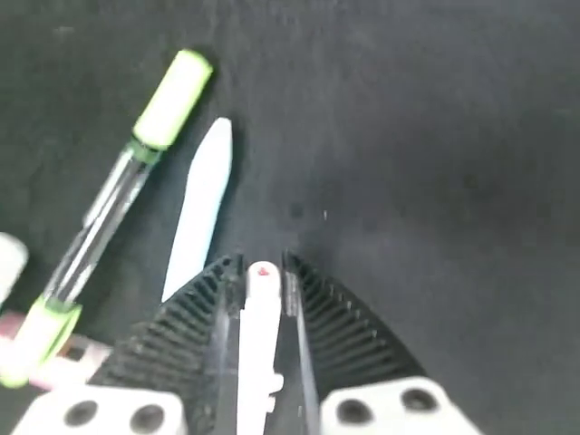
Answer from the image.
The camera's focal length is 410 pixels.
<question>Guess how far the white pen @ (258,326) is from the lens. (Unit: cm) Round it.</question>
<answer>I'd say 13 centimeters.</answer>
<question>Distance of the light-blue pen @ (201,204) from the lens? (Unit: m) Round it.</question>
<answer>Roughly 0.13 meters from the viewpoint.</answer>
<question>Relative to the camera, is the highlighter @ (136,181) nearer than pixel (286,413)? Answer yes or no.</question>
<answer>Yes</answer>
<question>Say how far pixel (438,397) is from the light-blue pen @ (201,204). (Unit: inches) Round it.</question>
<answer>Roughly 3 inches.</answer>
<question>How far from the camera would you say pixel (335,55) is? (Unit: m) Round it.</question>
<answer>Close to 0.11 meters.</answer>
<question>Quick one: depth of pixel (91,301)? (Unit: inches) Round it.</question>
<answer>Roughly 6 inches from the viewpoint.</answer>
